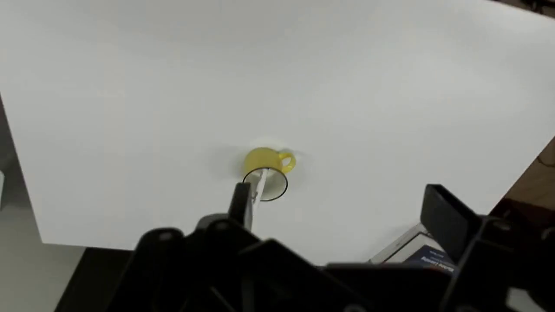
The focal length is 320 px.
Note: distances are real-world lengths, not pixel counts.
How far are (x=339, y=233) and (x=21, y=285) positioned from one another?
995 millimetres

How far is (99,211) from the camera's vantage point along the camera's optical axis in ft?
2.579

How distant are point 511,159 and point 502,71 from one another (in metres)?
0.268

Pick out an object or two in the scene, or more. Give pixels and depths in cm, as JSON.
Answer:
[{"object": "Machine Learning book", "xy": [427, 257], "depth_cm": 88.5}, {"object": "slim white marker", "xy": [260, 184], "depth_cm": 69.0}, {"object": "round yellow cup", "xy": [263, 159], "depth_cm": 67.6}, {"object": "white table", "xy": [368, 108], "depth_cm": 68.0}]

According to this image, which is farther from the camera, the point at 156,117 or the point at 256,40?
the point at 156,117

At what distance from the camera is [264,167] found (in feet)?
2.131

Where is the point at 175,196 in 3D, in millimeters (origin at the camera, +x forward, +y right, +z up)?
(781, -254, -95)

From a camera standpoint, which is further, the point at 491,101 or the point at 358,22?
the point at 491,101

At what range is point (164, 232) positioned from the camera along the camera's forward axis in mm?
109

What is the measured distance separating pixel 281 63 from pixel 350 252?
0.635 metres

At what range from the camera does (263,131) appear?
69.2 cm

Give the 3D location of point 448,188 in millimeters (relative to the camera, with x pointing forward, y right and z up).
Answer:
(844, 450, -81)

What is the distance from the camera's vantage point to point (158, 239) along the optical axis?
10.5 centimetres

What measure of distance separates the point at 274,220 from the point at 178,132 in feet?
1.160

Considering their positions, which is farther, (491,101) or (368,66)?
(491,101)

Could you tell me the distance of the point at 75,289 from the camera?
3.371 ft

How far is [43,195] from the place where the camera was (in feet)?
2.441

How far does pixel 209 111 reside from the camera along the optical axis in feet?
2.141
